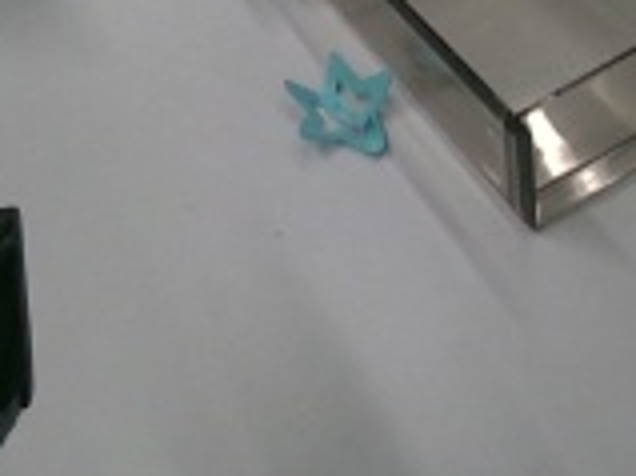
[request] How far is the star at x=346, y=110 from pixel x=306, y=214? Tell me briefly.
[reply] The distance separating the star at x=346, y=110 and pixel x=306, y=214 is roughly 3.0cm.
[request] Work out how far the star at x=346, y=110 is from the camera's viewpoint. Tell me briefly.
[reply] The distance between the lens and the star at x=346, y=110 is 20.2cm.
[request] the camera and pixel x=306, y=214 more than 8cm apart? True or false?
[reply] True.
[request] i need the depth for pixel x=586, y=118
Tell me briefly.
[reply] Pixel x=586, y=118 is at a depth of 16.6cm.
[request] distance from camera to pixel x=562, y=78? Tell me briefly.
[reply] The camera is separated from pixel x=562, y=78 by 19.4cm.
[request] Check if pixel x=354, y=146 is closer to camera than pixel x=158, y=466. True or false?
[reply] False.
[request] Please report the distance between the lens and pixel x=14, y=50. Tell me briefly.
[reply] Seen from the camera, pixel x=14, y=50 lies at a depth of 23.9cm.
[request] Give me the depth of pixel x=386, y=110. Tell me briefly.
[reply] The distance between the lens and pixel x=386, y=110 is 20.0cm.
